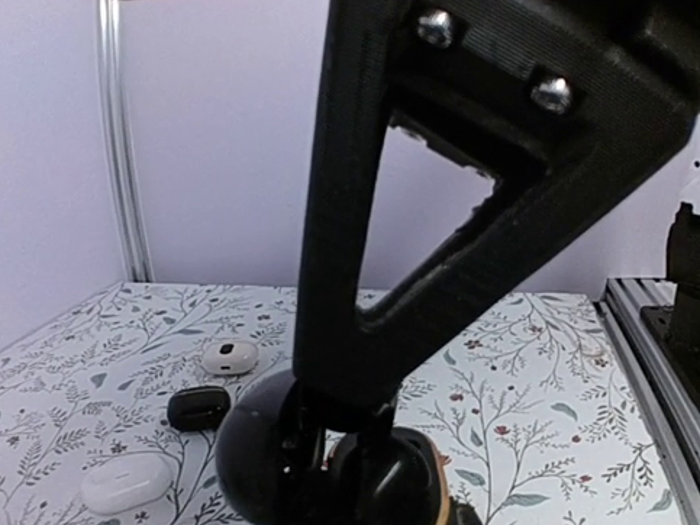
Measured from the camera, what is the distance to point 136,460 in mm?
299

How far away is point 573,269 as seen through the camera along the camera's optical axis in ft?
2.068

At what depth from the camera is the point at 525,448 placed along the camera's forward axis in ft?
1.049

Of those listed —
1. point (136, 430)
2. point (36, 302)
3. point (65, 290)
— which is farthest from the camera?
point (65, 290)

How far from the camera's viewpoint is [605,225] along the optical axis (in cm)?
60.1

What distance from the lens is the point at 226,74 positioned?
66.0 cm

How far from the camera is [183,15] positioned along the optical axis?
0.648 meters

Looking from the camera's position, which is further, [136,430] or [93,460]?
[136,430]

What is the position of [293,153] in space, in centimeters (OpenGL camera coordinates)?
(-7.9, 15.1, -67.0)

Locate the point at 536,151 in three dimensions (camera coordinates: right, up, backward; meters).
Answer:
(0.029, 0.017, -0.071)

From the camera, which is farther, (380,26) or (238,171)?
(238,171)

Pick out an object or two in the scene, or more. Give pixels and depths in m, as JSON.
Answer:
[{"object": "small black case", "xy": [196, 408], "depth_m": 0.370}, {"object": "white case", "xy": [126, 482], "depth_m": 0.282}, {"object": "charging case", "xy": [390, 498], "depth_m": 0.072}]

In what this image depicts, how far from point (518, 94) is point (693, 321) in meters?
0.432

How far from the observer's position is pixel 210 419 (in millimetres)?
369

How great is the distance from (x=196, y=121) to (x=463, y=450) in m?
0.589

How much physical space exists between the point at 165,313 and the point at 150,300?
0.071 meters

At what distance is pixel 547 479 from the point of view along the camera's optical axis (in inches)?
11.23

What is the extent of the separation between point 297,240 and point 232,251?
0.366 feet
